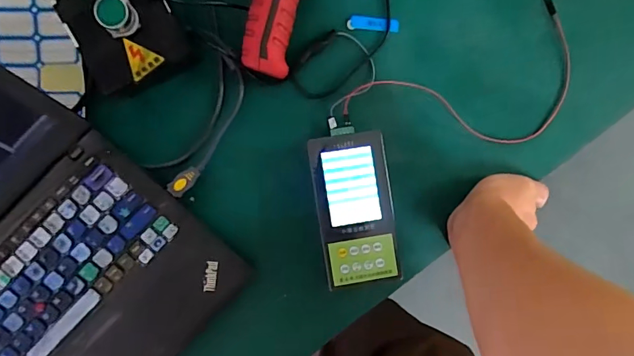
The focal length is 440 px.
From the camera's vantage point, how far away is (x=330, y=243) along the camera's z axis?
430mm

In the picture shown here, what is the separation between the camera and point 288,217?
0.46 meters

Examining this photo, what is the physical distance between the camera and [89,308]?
440 mm

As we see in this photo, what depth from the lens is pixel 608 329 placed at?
196 mm

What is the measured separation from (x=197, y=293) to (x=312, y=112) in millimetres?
215

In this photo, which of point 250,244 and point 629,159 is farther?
point 629,159

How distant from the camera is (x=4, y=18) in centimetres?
46.4

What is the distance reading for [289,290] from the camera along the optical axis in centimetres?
45.4

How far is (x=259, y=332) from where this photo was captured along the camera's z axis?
0.45 meters

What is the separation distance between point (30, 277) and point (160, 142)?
17.6 cm

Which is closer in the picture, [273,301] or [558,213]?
[273,301]

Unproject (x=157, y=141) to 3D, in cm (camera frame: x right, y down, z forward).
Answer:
(-15.4, -3.5, 44.8)

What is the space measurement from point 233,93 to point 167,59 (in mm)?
70

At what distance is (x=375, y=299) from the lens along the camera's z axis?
44.3cm

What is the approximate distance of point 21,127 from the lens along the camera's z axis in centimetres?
41.3

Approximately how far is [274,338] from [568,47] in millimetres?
440

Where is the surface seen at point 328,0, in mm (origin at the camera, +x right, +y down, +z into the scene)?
(14, -181, 463)

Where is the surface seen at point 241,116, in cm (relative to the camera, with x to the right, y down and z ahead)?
(-7.5, -6.1, 45.7)

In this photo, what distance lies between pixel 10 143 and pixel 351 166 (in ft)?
1.00

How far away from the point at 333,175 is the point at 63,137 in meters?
0.25
